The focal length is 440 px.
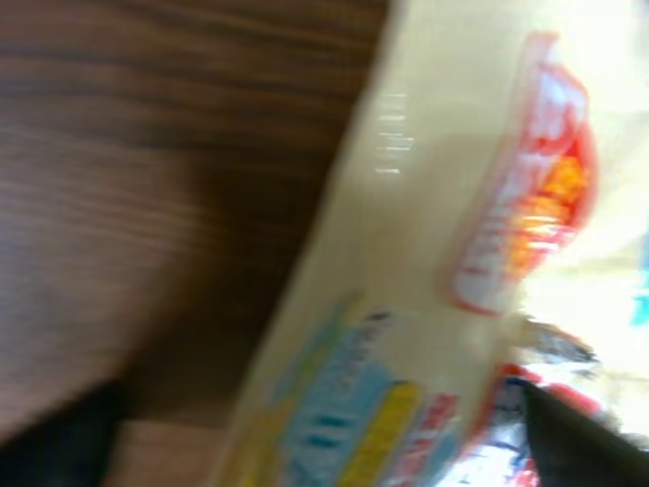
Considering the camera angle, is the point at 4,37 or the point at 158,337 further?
the point at 158,337

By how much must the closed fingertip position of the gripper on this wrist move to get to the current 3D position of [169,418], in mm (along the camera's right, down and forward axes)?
(-33, 5, 4)

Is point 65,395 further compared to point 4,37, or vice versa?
point 65,395

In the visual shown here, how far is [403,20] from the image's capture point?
0.080 m

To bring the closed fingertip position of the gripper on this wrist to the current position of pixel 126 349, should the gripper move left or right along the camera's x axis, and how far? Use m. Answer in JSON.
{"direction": "left", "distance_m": 0.040}

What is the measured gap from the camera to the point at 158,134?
78mm

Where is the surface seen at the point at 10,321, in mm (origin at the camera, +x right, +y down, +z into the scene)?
(-61, 15, 84)

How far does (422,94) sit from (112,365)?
0.083m

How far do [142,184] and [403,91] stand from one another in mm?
51

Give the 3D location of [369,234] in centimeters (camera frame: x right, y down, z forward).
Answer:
(0.9, -0.2, 8.8)

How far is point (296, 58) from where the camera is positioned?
0.253 ft

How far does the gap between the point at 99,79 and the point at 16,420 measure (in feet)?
0.240

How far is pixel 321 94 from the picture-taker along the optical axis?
0.079 m

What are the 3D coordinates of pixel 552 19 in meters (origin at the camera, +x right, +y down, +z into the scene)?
(0.044, -0.043, 0.084)

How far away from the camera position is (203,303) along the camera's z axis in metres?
0.090

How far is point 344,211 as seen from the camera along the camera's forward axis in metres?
0.086

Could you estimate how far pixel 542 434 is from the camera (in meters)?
0.080

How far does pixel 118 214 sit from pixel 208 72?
31mm

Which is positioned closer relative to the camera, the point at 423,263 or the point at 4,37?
the point at 4,37

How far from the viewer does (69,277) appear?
0.084 metres

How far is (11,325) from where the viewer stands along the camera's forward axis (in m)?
0.084

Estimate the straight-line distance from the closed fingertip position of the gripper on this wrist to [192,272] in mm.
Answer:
39

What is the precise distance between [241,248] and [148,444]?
53mm

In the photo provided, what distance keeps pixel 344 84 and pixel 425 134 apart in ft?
0.059
